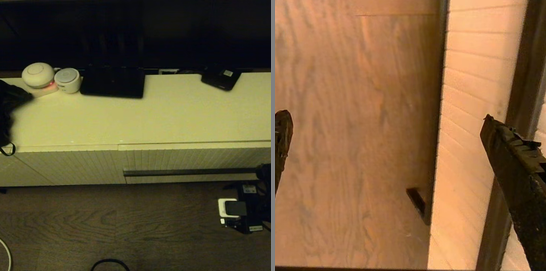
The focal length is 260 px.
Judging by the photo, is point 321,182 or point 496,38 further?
point 321,182

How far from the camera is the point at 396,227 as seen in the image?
587mm

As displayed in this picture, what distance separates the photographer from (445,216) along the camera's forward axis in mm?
393

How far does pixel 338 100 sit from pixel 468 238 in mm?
283

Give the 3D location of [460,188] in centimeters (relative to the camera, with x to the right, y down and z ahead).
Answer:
(6.2, 6.8, 34.3)

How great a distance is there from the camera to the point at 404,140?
1.657ft

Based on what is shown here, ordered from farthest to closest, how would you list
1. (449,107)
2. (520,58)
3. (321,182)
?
1. (321,182)
2. (449,107)
3. (520,58)

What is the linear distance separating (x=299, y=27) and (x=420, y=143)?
0.994ft

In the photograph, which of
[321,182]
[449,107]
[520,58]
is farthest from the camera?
[321,182]

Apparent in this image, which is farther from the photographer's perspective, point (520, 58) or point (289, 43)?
point (289, 43)

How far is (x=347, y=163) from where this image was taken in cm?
47.3

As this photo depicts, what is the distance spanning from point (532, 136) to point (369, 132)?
0.999ft

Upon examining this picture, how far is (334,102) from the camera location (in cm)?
41.9

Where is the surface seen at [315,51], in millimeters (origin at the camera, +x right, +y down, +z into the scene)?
(-146, -130, 378)

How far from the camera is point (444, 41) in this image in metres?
0.329

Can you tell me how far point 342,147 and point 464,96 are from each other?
24.6cm

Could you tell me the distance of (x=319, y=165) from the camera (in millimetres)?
453

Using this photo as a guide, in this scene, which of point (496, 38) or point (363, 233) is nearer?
point (496, 38)

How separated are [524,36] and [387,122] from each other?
307 millimetres

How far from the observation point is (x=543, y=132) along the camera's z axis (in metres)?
0.207

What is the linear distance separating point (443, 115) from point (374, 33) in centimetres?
17.6

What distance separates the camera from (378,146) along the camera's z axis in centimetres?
48.6

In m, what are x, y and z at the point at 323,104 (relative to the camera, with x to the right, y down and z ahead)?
(-0.146, -0.052, 0.413)
